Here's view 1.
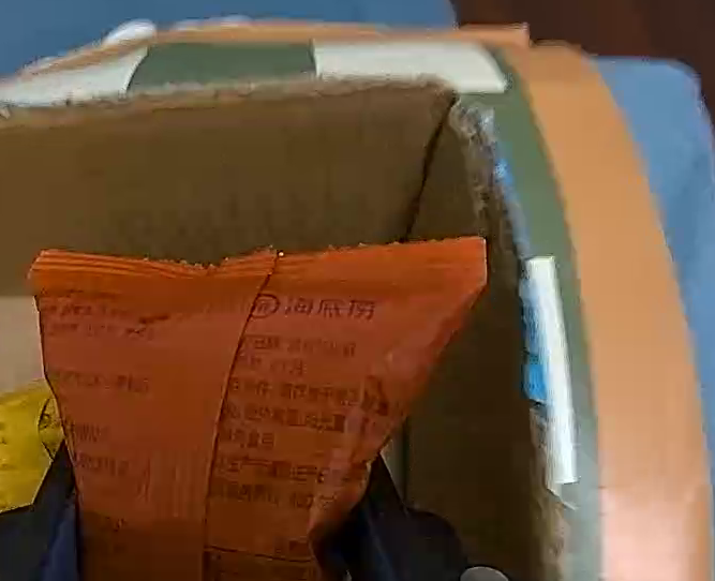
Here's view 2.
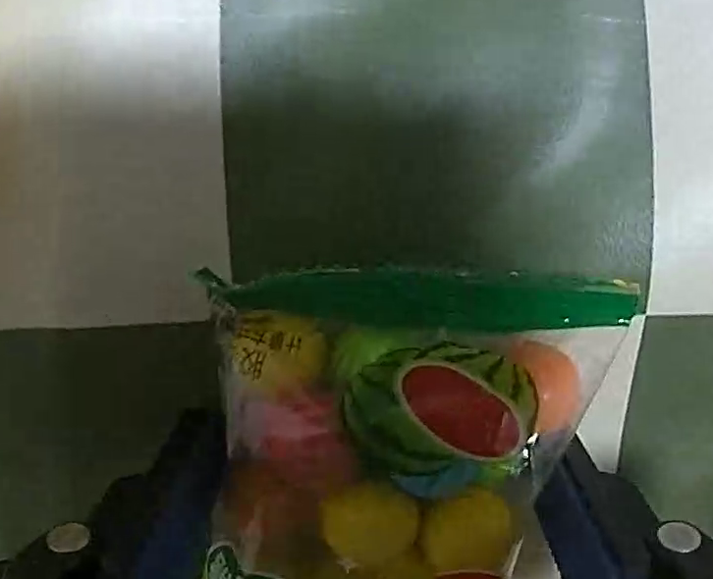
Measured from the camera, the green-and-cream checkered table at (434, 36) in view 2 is 9.9 cm away.
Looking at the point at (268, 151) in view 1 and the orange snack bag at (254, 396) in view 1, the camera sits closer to the orange snack bag at (254, 396) in view 1.
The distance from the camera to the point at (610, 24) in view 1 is 134.3 cm.
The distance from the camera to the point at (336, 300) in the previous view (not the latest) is 8.3 cm.
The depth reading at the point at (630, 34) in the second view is 9.8 cm.
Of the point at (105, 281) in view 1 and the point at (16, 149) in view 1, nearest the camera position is the point at (105, 281) in view 1.
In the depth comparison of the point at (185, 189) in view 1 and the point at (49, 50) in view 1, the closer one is the point at (185, 189) in view 1.
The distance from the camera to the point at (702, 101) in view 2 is 9.9 cm.
